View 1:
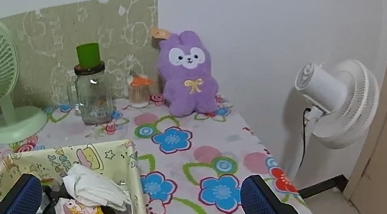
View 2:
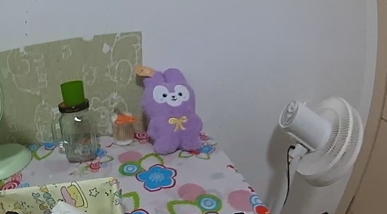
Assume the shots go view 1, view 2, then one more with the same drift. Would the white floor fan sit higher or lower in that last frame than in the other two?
lower

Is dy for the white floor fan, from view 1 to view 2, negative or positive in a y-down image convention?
positive

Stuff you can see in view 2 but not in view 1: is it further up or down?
up

